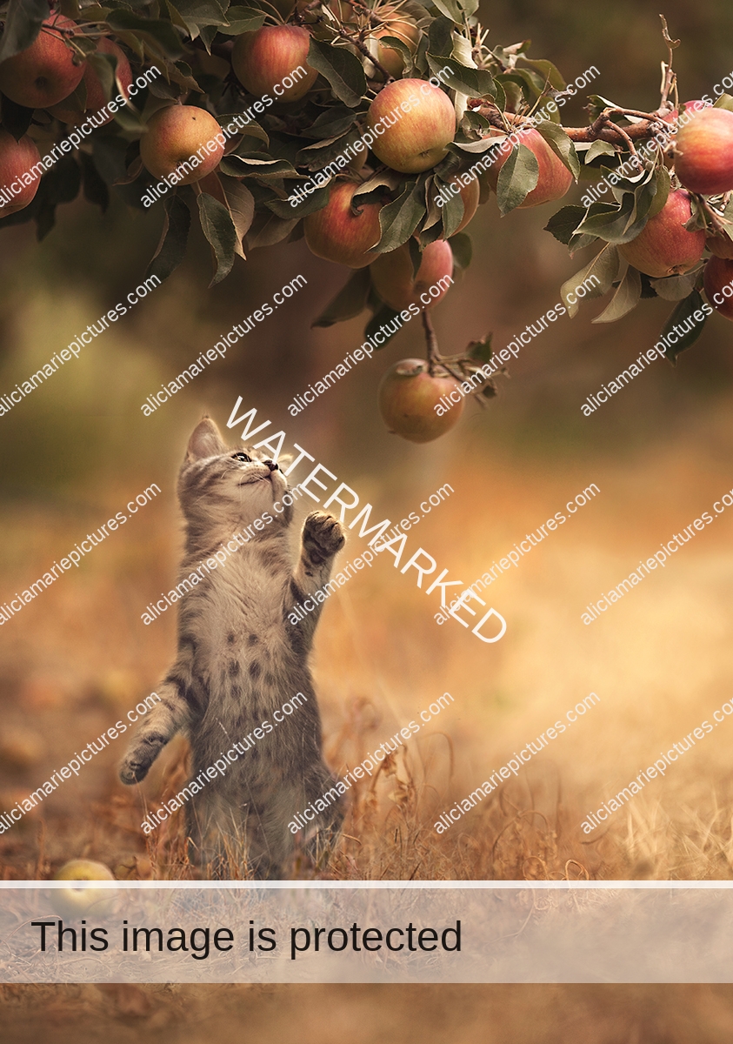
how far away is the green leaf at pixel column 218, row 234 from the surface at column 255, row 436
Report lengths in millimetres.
About 234 mm apart.

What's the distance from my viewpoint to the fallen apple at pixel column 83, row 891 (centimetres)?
Around 92.8 cm.

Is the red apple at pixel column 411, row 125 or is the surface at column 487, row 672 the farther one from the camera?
The surface at column 487, row 672 is farther.

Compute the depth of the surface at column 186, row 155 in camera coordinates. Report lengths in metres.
The surface at column 186, row 155 sits about 0.791 m away.

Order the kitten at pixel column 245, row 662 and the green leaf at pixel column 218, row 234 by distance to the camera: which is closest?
Looks like the green leaf.

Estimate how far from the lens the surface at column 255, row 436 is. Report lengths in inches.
It's 39.7 in away.

